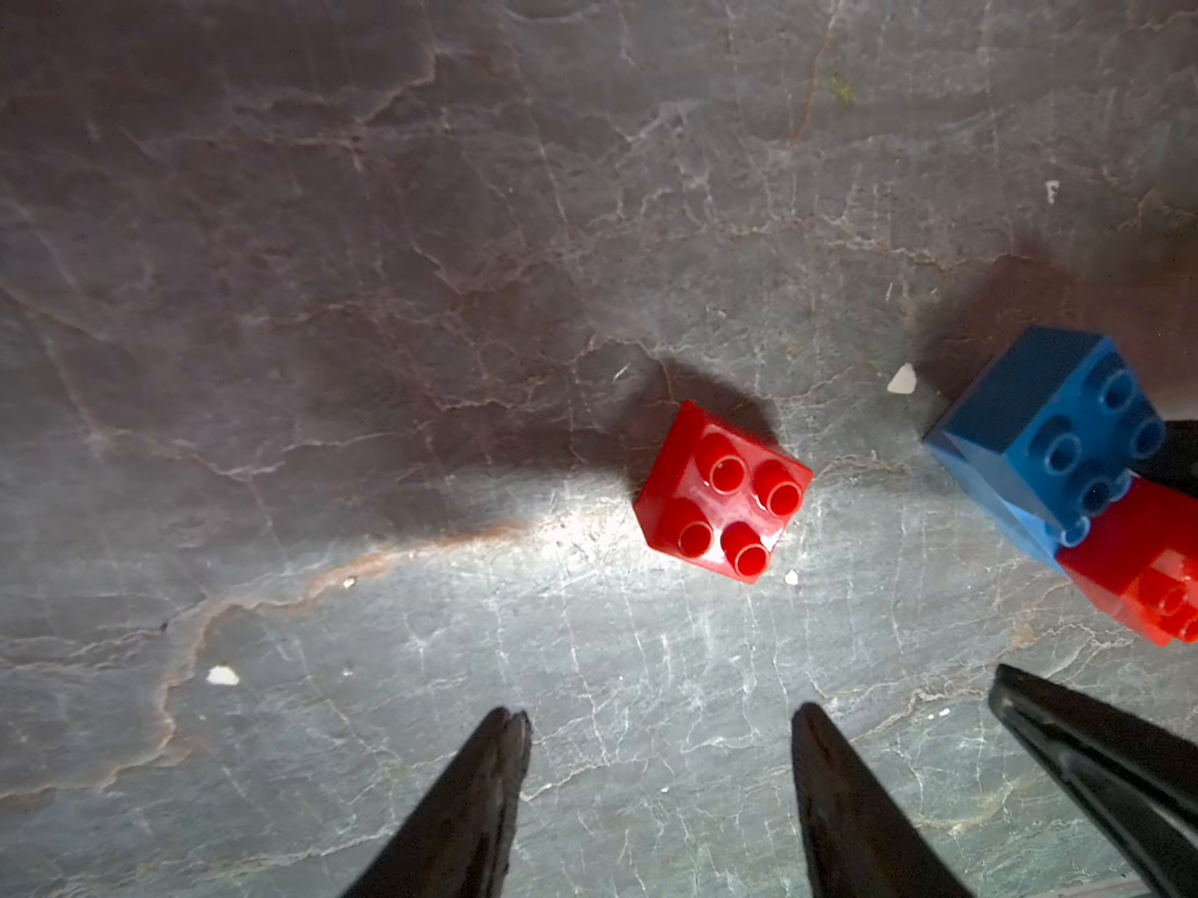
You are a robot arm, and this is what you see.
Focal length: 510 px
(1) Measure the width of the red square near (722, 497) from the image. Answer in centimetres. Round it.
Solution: 3 cm.
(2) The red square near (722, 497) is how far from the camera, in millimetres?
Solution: 118 mm.
